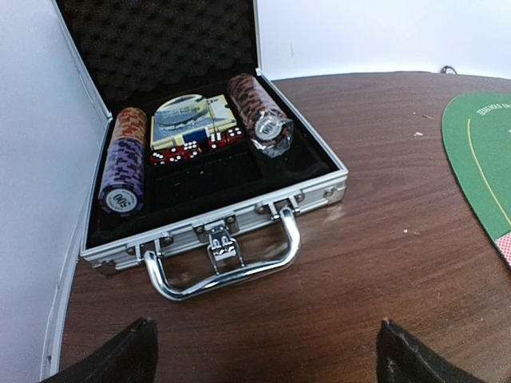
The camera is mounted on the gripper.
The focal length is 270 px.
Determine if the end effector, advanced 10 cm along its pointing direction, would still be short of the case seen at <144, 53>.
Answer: yes
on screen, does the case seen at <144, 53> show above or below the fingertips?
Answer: above
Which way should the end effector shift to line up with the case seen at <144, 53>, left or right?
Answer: left
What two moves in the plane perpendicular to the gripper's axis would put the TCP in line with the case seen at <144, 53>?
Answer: left 13.9 cm, up 13.3 cm
